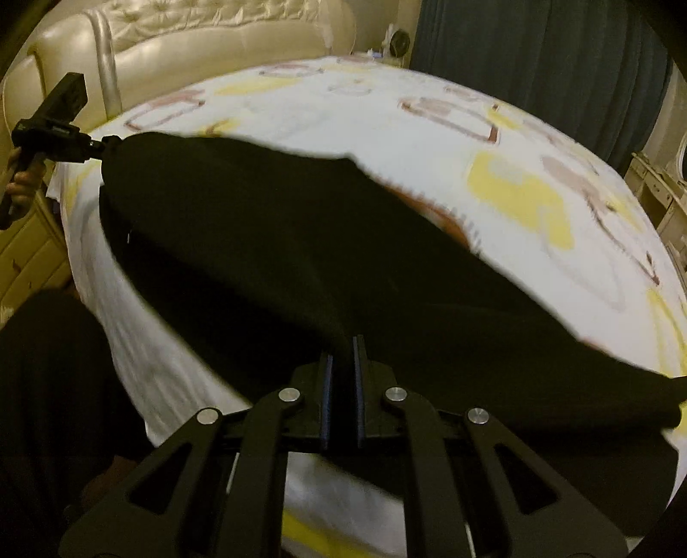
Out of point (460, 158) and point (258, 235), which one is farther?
point (460, 158)

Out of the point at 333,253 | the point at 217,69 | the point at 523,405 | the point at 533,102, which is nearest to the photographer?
the point at 523,405

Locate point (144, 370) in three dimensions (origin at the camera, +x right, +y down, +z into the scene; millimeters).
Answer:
(-150, 70, 148)

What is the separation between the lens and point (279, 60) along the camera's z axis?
969 millimetres

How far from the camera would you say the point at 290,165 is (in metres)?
0.25

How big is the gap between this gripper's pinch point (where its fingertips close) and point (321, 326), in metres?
0.02

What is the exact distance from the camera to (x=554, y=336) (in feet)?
0.51

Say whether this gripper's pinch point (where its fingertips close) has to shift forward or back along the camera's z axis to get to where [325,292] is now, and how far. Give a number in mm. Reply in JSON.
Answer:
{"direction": "forward", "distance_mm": 28}

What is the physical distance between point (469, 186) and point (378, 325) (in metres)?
0.25

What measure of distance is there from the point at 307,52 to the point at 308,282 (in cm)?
156.3

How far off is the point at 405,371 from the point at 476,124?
25.25 inches

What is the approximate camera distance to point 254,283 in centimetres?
14.8

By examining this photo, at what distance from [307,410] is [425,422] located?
1.40 inches

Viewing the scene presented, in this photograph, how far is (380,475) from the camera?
10.6 centimetres

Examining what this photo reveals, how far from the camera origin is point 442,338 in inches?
5.95

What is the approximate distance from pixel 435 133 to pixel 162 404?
0.54 metres

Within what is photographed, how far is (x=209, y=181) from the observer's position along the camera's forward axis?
198mm

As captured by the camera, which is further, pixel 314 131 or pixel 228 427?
pixel 314 131

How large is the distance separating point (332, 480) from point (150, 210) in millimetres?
239

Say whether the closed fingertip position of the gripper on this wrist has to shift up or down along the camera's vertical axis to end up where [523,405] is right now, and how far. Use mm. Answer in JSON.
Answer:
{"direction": "down", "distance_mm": 43}

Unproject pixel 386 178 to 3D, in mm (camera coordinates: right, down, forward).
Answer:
(49, -112, 283)

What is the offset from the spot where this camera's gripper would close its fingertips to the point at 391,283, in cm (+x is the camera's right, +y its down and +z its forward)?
(3.1, -3.3, 4.6)

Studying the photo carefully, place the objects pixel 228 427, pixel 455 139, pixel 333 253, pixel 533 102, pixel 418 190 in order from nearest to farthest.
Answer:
pixel 228 427 < pixel 333 253 < pixel 418 190 < pixel 455 139 < pixel 533 102

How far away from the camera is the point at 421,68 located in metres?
2.12

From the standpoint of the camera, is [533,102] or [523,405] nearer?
[523,405]

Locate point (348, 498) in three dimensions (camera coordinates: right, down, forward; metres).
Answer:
(0.002, 0.117, 0.104)

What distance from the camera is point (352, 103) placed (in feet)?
1.61
